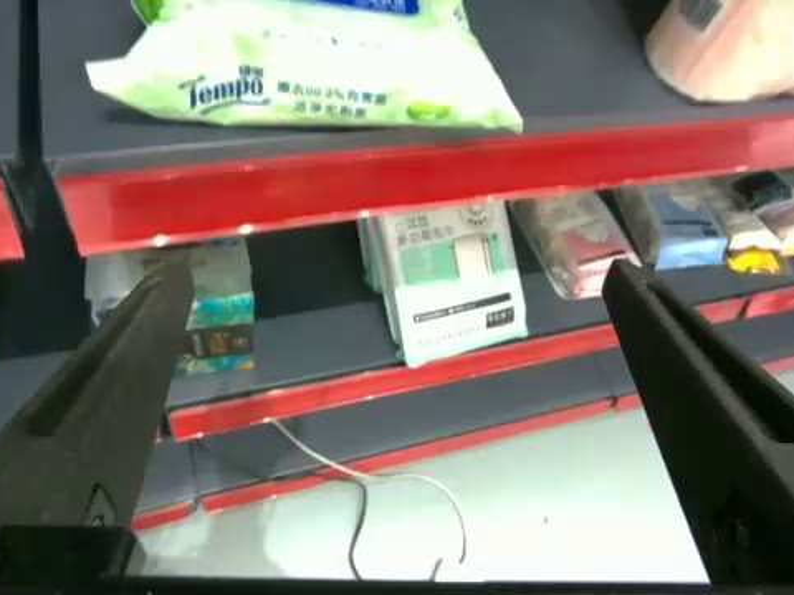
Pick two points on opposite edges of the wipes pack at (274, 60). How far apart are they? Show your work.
Real size ≈ 17.4 cm
Opposite edges: (115, 58), (490, 65)
Size in pixels = √((490 - 115)² + (65 - 58)²) = 375 px
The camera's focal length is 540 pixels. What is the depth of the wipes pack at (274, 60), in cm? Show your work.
Distance from the camera = focal length × real size / size in pixels = 540 × 17.4 / 375 = 25.1 cm
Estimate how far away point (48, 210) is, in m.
0.26
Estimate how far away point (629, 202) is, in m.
0.83
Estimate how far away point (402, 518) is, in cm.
107.3
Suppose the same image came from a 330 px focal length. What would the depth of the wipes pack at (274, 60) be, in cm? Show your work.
Distance from the camera = focal length × real size / size in pixels = 330 × 17.4 / 375 = 15.3 cm
